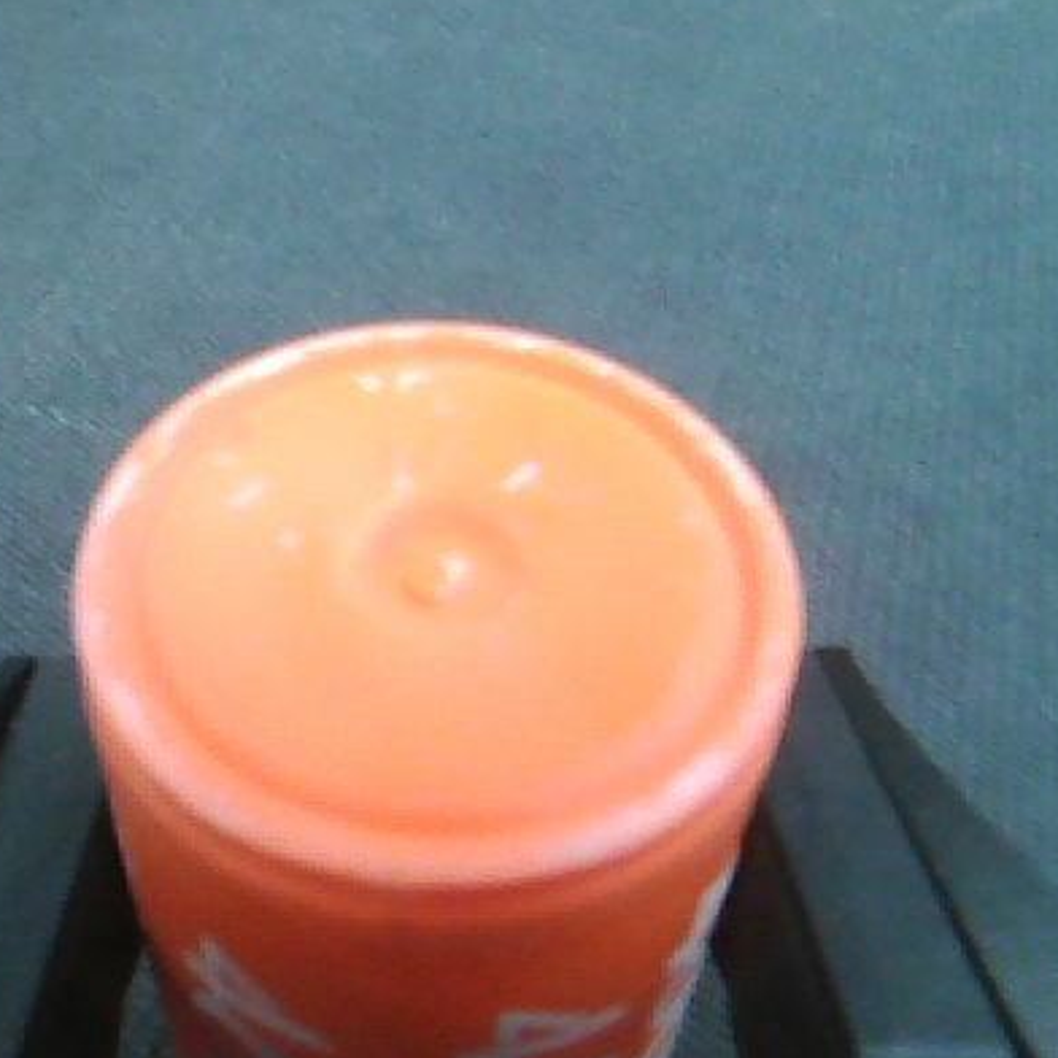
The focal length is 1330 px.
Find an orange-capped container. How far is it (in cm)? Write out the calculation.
Location: (438, 600)
Edges: (87, 694), (789, 694)
Apparent size = 789 - 87 = 702 px
Real size ≈ 4.0 cm
Distance from the camera = focal length × real size / apparent size = 1330 × 4.0 / 702 = 7.6 cm
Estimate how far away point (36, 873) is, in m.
0.082
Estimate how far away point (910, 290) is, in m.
0.223
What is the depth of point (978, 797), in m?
0.155
